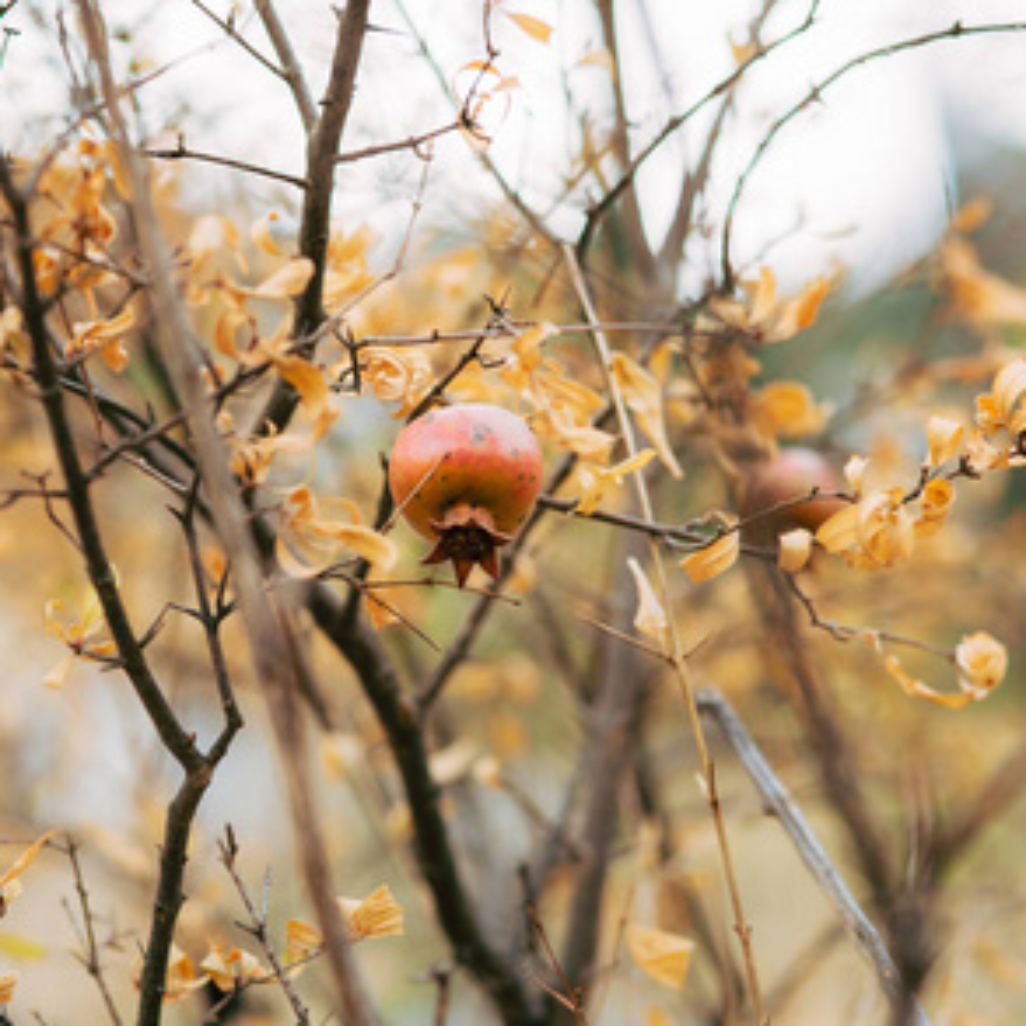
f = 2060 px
How long is it, the yellow leaf near (646,407)? Measure in inches.
=> around 2.2 in
How much is the width of the pomegranate near (467,481)? Measure in inches.
=> around 2.2 in
From this photo, how wide is the yellow leaf near (646,407)? Measure in inches.
=> around 0.6 in
How distant is the yellow leaf near (646,407) from the pomegranate near (467,481)? Measure in inches.
=> around 4.5 in
